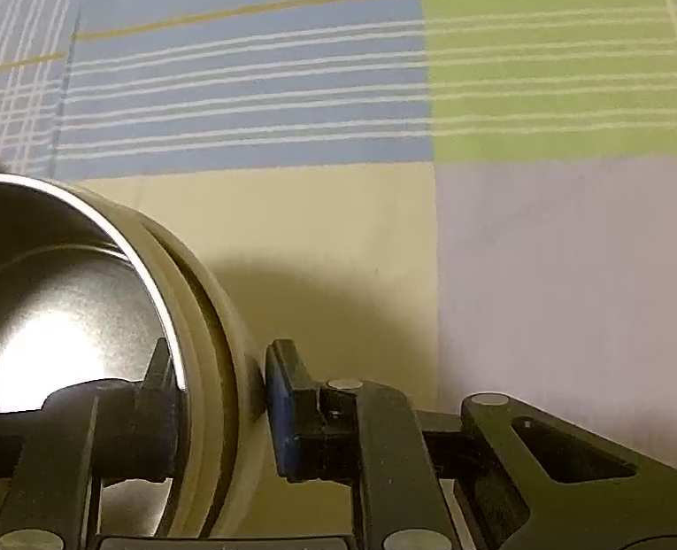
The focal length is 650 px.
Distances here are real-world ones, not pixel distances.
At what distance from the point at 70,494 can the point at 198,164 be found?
0.641 ft

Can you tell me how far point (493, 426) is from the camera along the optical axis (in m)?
0.09

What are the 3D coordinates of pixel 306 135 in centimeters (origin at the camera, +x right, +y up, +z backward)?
(-1.1, 5.1, -23.9)

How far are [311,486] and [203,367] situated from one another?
0.09 meters

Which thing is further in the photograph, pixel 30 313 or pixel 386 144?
pixel 386 144

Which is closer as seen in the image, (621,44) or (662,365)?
(662,365)

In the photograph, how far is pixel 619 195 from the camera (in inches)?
8.02

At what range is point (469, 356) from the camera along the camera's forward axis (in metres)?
0.20

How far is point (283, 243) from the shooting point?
229 mm

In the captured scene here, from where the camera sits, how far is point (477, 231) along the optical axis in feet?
0.70

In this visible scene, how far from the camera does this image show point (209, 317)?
0.13 m

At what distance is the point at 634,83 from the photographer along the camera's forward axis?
0.697ft

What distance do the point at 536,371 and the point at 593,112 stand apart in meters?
0.09

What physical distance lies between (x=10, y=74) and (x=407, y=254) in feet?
0.74

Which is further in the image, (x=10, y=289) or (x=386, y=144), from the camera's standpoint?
(x=386, y=144)

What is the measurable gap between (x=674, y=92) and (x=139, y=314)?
0.19 m

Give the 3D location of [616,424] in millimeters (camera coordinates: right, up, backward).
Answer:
(85, -46, -185)

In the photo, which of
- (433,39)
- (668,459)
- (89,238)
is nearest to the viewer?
(89,238)

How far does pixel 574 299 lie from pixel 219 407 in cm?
12.5

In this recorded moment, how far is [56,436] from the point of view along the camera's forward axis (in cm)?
8.0

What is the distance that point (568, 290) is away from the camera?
200 mm

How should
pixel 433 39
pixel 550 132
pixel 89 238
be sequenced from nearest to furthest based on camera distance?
1. pixel 89 238
2. pixel 550 132
3. pixel 433 39

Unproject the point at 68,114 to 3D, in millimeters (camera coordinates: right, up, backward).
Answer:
(-121, 72, -276)
